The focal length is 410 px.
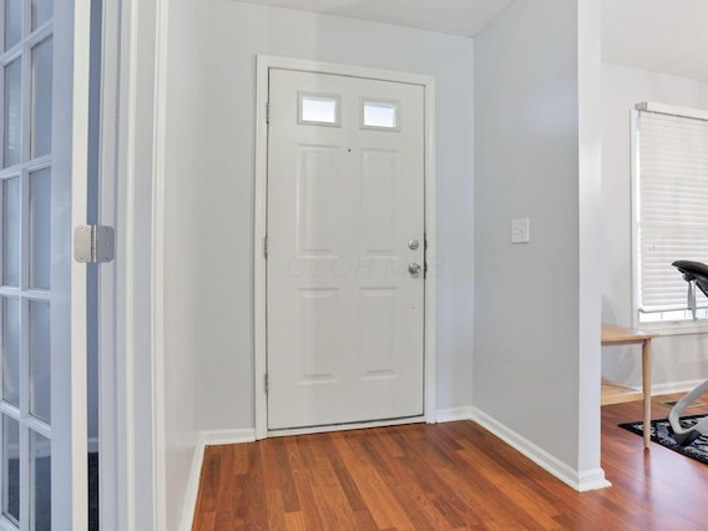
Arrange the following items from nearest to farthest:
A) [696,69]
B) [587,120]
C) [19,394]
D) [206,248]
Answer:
[19,394], [587,120], [206,248], [696,69]

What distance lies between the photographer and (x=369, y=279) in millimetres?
2428

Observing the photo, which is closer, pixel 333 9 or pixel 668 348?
pixel 333 9

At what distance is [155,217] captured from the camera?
1084mm

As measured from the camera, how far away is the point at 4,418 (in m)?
1.12

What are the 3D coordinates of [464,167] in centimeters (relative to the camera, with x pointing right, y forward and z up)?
(71, 259, 62)

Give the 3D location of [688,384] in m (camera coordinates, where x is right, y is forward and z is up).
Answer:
(2.60, 3.09, -0.92)

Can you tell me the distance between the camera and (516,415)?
2185mm

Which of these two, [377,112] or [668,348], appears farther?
[668,348]

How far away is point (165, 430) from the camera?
1.19 metres

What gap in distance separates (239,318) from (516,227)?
160 centimetres

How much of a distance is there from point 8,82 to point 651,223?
11.9 ft

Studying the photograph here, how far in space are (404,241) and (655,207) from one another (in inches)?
79.7

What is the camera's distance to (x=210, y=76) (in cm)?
224

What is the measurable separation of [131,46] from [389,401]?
2.12 m

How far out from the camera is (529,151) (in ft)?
6.87

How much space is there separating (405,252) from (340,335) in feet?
2.08

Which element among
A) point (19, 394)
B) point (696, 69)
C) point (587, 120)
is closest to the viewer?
point (19, 394)

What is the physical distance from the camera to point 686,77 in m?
3.12

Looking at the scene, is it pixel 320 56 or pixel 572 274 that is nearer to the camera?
pixel 572 274

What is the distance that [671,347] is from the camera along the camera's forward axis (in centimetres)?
307

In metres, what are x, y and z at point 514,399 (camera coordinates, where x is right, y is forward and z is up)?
(0.88, 2.21, -0.73)

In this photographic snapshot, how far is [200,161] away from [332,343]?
1227 mm
